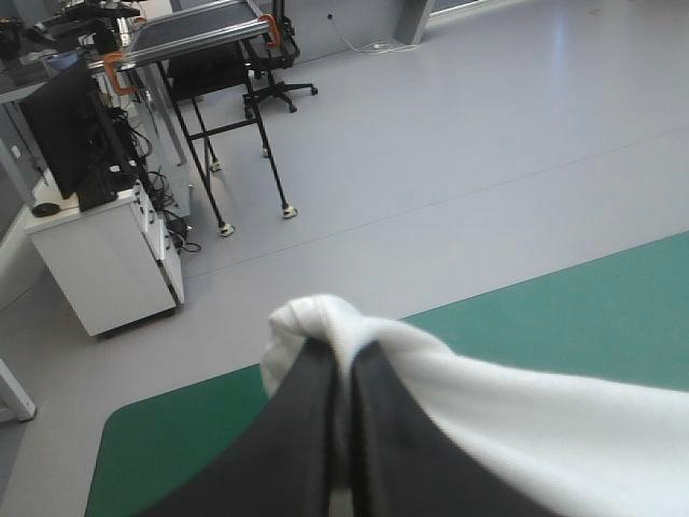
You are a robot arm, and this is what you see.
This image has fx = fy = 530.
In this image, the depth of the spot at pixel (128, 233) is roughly 216 centimeters.
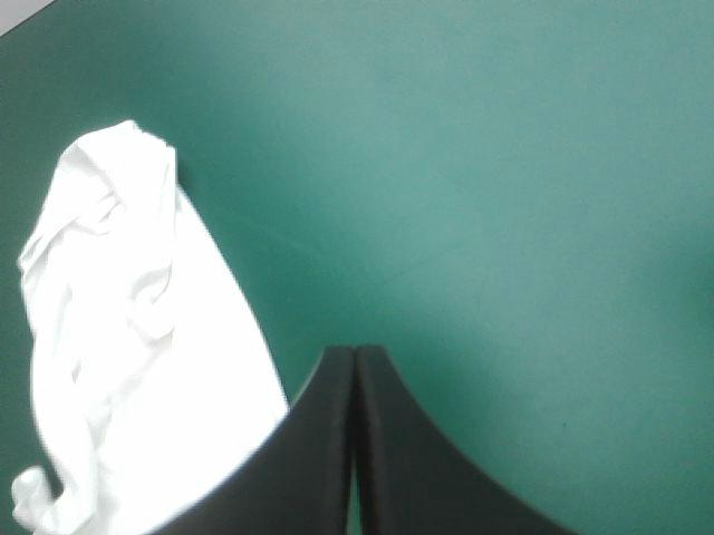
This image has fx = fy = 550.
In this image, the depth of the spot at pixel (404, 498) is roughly 7 centimeters.
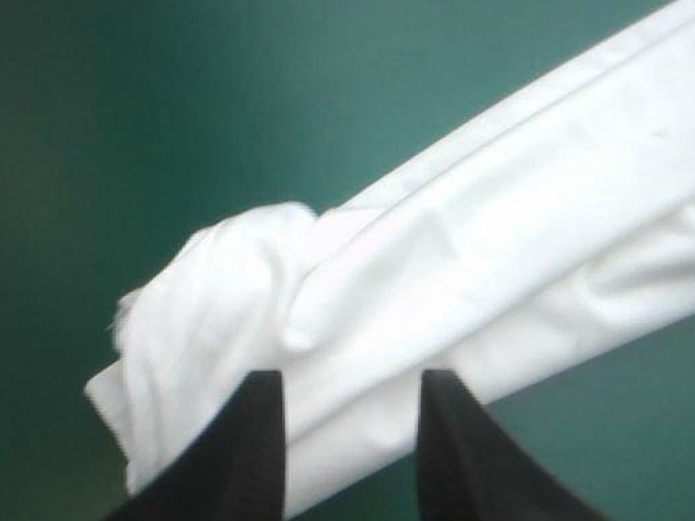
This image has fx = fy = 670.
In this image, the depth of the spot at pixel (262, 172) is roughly 32 centimeters.
